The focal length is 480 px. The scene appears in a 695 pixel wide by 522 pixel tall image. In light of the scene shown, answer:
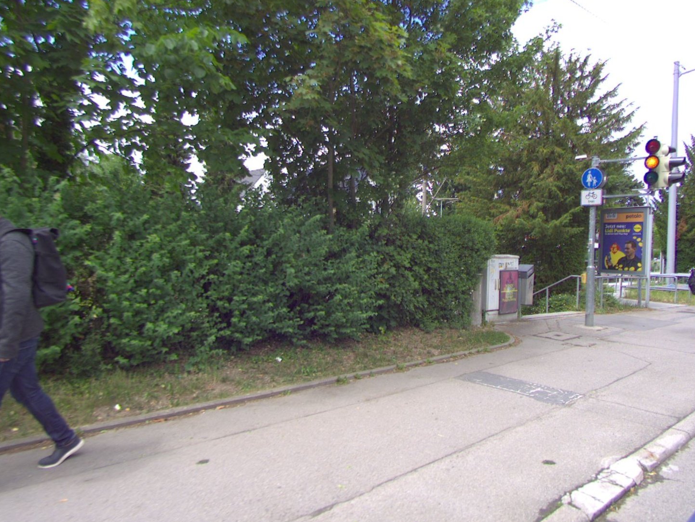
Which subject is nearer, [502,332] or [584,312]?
[502,332]

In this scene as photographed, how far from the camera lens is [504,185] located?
14.8m

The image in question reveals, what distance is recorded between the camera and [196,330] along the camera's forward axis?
566cm

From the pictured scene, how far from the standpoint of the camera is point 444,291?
8772mm

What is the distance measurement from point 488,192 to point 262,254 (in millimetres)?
10835

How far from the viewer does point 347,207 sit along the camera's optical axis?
7.27 m

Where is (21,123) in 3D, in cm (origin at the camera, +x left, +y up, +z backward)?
(413, 167, -600)

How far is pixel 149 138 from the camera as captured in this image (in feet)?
19.1

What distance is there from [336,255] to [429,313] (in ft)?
6.95

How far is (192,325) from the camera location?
622 centimetres

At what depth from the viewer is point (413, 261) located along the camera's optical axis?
801cm

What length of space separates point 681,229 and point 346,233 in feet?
67.5

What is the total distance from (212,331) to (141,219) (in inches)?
70.1

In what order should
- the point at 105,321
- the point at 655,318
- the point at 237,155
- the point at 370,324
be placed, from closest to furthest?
the point at 105,321 < the point at 237,155 < the point at 370,324 < the point at 655,318

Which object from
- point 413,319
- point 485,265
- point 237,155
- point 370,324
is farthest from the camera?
point 485,265

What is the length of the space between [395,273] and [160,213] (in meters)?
3.80

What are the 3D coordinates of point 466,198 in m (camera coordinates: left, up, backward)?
(-3.83, 1.95, -15.43)

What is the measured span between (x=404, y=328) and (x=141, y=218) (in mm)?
4675

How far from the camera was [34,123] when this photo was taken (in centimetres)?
568

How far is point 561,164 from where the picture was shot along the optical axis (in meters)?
12.9

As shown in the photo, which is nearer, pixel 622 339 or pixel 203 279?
pixel 203 279

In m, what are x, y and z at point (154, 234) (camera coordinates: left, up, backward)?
(1.91, 0.25, -4.68)
